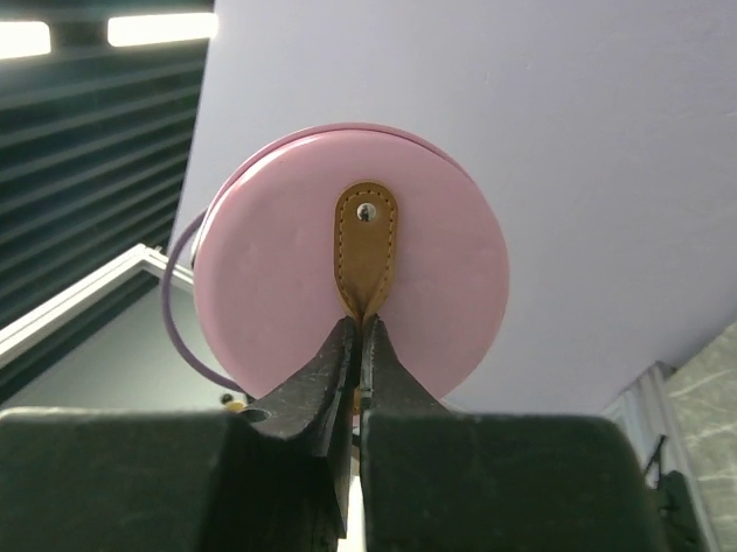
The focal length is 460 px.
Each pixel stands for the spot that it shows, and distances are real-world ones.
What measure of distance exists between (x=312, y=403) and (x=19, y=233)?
3.044m

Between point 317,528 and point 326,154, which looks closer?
point 317,528

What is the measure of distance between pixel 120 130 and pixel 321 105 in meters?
2.500

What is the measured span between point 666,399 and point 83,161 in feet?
9.636

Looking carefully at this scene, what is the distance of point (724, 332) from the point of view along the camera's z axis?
2.050 feet

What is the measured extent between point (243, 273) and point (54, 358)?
371.5 cm

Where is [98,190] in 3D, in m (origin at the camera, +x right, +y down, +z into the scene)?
(-1.631, -0.516, 2.783)

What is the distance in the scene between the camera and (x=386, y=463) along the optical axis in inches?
1.24

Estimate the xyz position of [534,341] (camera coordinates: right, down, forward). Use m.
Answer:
(0.280, 0.110, 0.769)

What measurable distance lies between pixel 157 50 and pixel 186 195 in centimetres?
219.3

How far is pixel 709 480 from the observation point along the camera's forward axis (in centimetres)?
53.2

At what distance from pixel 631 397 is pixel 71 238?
307.3 centimetres

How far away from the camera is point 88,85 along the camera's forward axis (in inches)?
91.36

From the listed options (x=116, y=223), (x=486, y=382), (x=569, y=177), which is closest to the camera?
(x=569, y=177)

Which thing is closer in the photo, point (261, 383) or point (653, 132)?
point (261, 383)

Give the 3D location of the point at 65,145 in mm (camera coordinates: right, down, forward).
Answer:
(-1594, -690, 2422)

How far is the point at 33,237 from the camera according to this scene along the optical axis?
2.571 metres

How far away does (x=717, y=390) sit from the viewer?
23.02 inches

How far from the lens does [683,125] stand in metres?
0.549

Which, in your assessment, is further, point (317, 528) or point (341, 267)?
point (341, 267)

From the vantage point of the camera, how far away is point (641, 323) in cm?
69.1

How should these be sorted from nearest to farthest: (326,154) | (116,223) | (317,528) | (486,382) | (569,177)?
(317,528) → (326,154) → (569,177) → (486,382) → (116,223)

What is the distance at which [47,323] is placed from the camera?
2.436 feet
